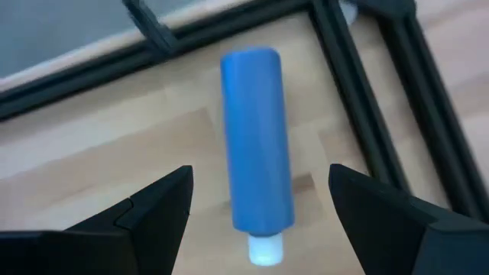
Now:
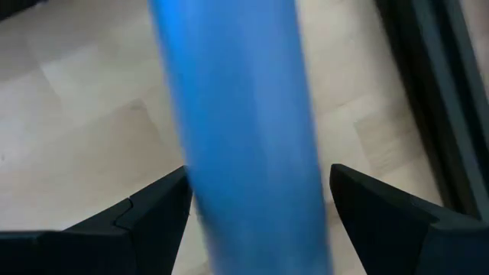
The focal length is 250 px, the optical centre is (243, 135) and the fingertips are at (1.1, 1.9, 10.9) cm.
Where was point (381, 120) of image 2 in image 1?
[334, 131]
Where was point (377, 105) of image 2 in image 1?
[331, 122]
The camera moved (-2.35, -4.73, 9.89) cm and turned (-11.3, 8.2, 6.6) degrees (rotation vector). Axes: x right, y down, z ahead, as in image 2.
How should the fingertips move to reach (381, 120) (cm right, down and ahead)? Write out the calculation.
Same point in image 1: (334, 131)
Lens distortion: small
Corrected for the turn = (334, 131) rotated by (11.3, -8.2, -6.6) degrees = (293, 74)
Disparity in x = 293 - 381 = -88 px
Pixels from centre = 293 - 243 = 50 px
Depth = (focal length * move right - pixels from centre * move ahead) / disparity = (250 * (-2.35) - 50 * 9.89) / (-88) = (-587.5 - 494.5) / (-88) = -1082 / (-88) = 12.3 cm
Right of the camera = (x - centre x) * depth / focal length = (381 - 243) * 12.3 / 250 = 6.8 cm
Down from the camera = (y - centre y) * depth / focal length = (120 - 135) * 12.3 / 250 = -0.7 cm
From the fingertips = (right, down, depth) - fingertips = (6.8, -0.7, 12.3) - (1.1, 1.9, 10.9) = (5.7, -2.6, 1.4) cm
If I closed now, would that point be between the fingertips? no
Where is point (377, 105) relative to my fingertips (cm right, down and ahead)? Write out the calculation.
Same point in image 1: (331, 122)
Lens distortion: small
Corrected for the turn = (331, 122) rotated by (11.3, -8.2, -6.6) degrees = (290, 65)
Disparity in x = 290 - 377 = -87 px
Pixels from centre = 290 - 243 = 47 px
Depth = (focal length * move right - pixels from centre * move ahead) / disparity = (250 * (-2.35) - 47 * 9.89) / (-87) = (-587.5 - 464.83) / (-87) = -1052.33 / (-87) = 12.1 cm
Right of the camera = (x - centre x) * depth / focal length = (377 - 243) * 12.1 / 250 = 6.5 cm
Down from the camera = (y - centre y) * depth / focal length = (105 - 135) * 12.1 / 250 = -1.5 cm
From the fingertips = (right, down, depth) - fingertips = (6.5, -1.5, 12.1) - (1.1, 1.9, 10.9) = (5.4, -3.4, 1.2) cm
If I closed now, would that point be between the fingertips? no
